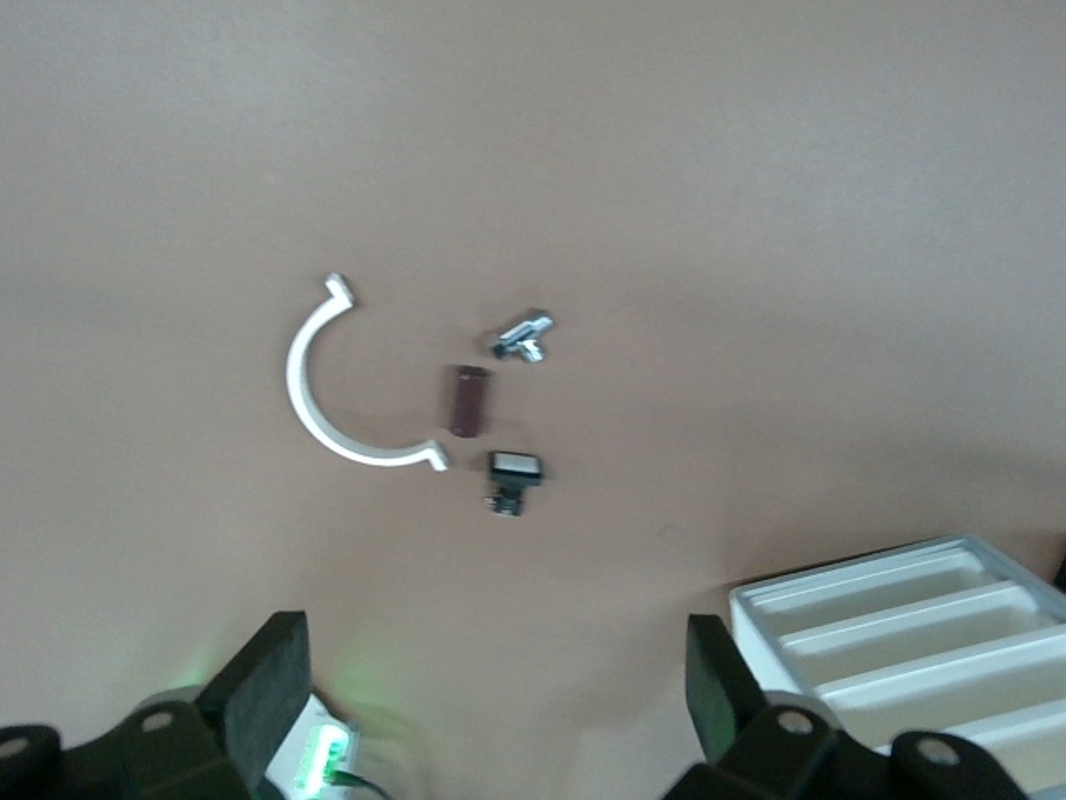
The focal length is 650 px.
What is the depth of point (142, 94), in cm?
49.5
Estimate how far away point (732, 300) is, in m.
0.60
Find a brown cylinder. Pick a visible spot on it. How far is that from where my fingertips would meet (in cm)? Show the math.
Where the fingertips would meet: pixel (497, 651), depth ≈ 16.4 cm
Brown cylinder: pixel (472, 379), depth ≈ 57.3 cm
Forward = object depth - fingertip depth = 57.3 - 16.4 = 40.9 cm
Right of the fingertips ≈ -4.8 cm
Down from the fingertips ≈ -8.7 cm
Total distance = sqrt(forward^2 + right^2 + down^2) = sqrt(40.9^2 + (-4.8)^2 + (-8.7)^2) = 42.1 cm
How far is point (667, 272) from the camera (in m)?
0.58
